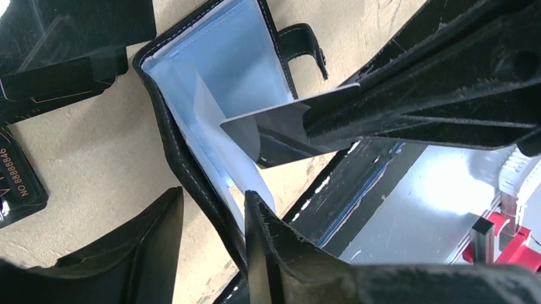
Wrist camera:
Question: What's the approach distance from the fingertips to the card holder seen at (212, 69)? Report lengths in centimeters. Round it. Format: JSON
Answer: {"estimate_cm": 7}

